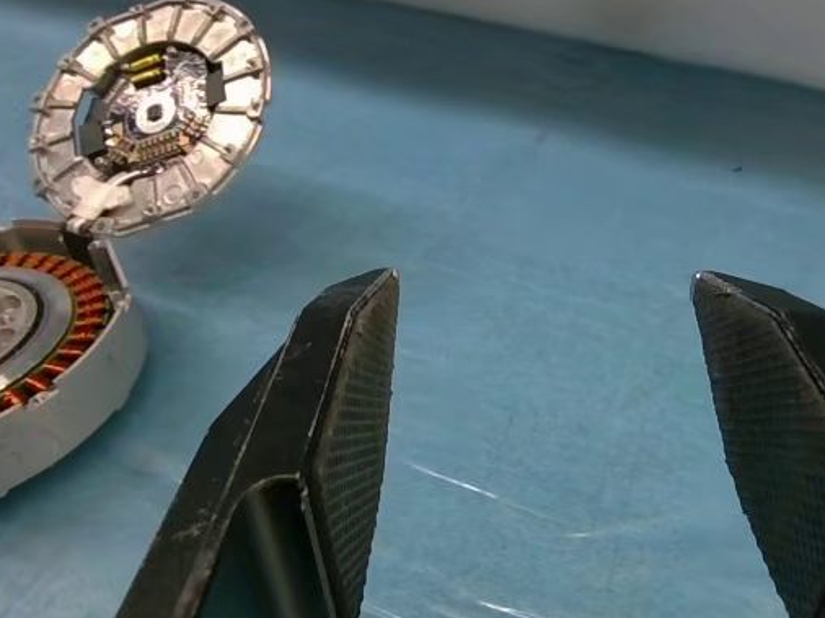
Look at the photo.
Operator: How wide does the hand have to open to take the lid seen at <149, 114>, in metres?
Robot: Just about 0.09 m.
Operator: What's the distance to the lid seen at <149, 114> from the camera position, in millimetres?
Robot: Looks like 228 mm.
